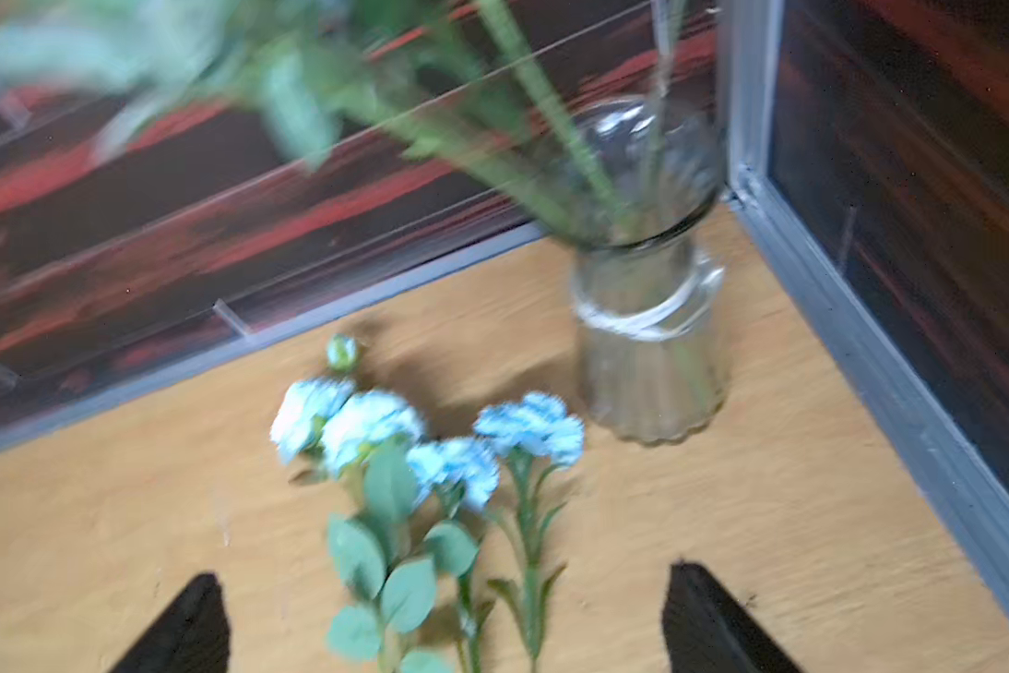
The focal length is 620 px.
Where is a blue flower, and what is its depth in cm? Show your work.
Position in the image: (535, 425)
Opposite edges: (478, 416), (584, 434)
Span in pixels = √((584 − 478)² + (434 − 416)²) = 108 px
True span ≈ 7.3 cm
Depth = focal length × true span ÷ span in pixels = 620 × 7.3 ÷ 108 = 41.9 cm
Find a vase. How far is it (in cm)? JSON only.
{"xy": [646, 286], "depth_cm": 32.8}
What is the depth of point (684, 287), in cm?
33.3
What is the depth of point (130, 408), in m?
0.62
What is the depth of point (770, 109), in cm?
51.1
